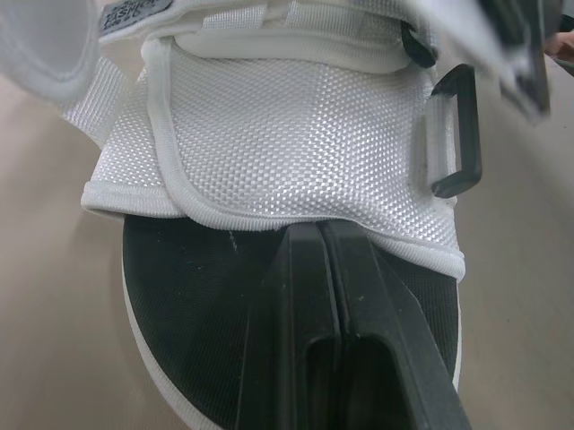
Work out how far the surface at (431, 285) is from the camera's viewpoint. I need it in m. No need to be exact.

About 0.10 meters.

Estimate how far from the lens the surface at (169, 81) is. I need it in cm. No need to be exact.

Roughly 11 centimeters from the viewpoint.

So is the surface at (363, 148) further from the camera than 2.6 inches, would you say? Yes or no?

yes

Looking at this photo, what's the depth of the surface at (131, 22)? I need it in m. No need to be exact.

Depth: 0.11 meters.

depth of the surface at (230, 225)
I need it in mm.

91 millimeters, roughly.

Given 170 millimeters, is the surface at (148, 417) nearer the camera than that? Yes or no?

yes

